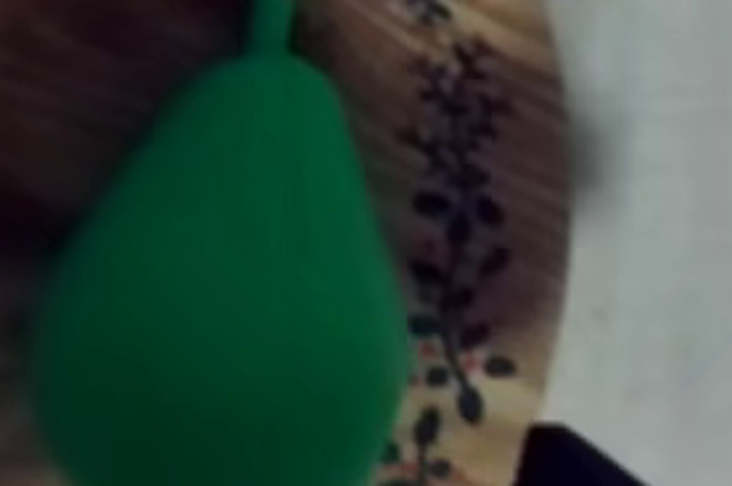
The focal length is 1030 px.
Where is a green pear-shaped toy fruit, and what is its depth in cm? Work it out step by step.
Pixel: (218, 352)
Opposite edges: (108, 192), (399, 394)
Apparent span = sqrt((399 - 108)**2 + (394 - 192)**2) = 354 px
Real span ~ 5.4 cm
Distance from the camera = focal length * real span / apparent span = 1030 * 5.4 / 354 = 15.7 cm
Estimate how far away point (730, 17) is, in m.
0.19
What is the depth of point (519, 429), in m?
0.20
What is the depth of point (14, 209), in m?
0.18
